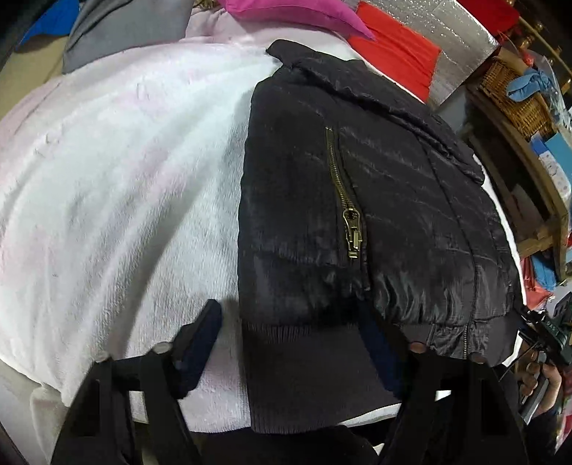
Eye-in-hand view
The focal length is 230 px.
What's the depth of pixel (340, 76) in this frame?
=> 24.4 centimeters
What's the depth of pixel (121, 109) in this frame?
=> 15.2 centimeters
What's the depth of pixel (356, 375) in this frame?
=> 11.1 centimeters
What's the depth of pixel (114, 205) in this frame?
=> 11.8 centimeters
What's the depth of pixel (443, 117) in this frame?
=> 88.7 centimeters
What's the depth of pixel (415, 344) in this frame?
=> 6.9 centimeters
